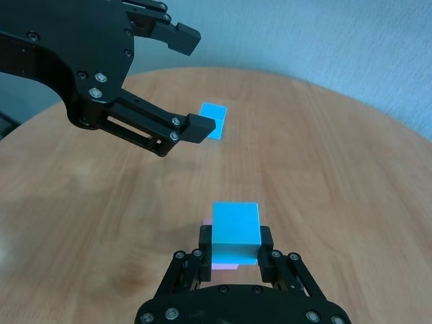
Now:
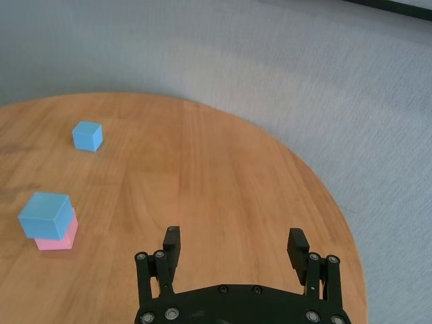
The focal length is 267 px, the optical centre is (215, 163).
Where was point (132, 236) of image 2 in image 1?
[300, 255]
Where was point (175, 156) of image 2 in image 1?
[308, 148]
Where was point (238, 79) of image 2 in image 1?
[371, 54]
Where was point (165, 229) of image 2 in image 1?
[333, 247]
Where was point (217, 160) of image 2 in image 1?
[357, 155]
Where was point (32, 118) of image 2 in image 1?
[139, 96]
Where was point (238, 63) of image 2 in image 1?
[377, 34]
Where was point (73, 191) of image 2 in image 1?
[211, 190]
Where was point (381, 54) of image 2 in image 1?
out of view
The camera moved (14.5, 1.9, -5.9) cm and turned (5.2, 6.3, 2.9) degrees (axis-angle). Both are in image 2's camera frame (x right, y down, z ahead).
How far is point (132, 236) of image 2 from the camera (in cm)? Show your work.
Same point in image 1: (300, 255)
Lens distortion: small
With the camera's turn undone = (300, 255) rotated by (-5.2, -6.3, -2.9) degrees = (276, 276)
Shift in x = 276 - 132 = 144 px
Pixels from centre = 276 - 215 = 61 px
Depth = (focal length * move right - pixels from centre * move ahead) / shift = (267 * 14.5 - 61 * (-5.9)) / 144 = (3871.5 - (-359.9)) / 144 = 4231.4 / 144 = 29.4 cm
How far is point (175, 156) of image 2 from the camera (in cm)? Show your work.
Same point in image 1: (308, 148)
Lens distortion: small
With the camera's turn undone = (308, 148) rotated by (-5.2, -6.3, -2.9) degrees = (276, 169)
Shift in x = 276 - 175 = 101 px
Pixels from centre = 276 - 215 = 61 px
Depth = (focal length * move right - pixels from centre * move ahead) / shift = (267 * 14.5 - 61 * (-5.9)) / 101 = (3871.5 - (-359.9)) / 101 = 4231.4 / 101 = 41.9 cm
